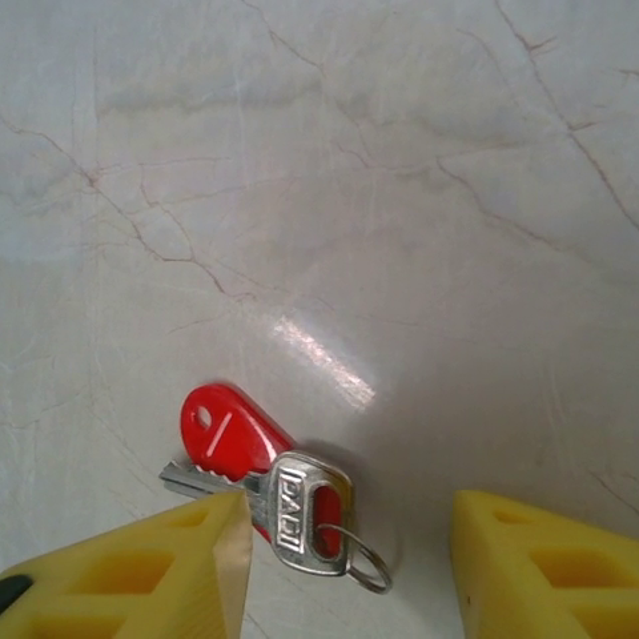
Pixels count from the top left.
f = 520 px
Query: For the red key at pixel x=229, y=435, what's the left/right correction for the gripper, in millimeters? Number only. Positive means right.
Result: -26
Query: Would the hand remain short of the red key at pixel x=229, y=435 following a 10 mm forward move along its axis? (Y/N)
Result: Y
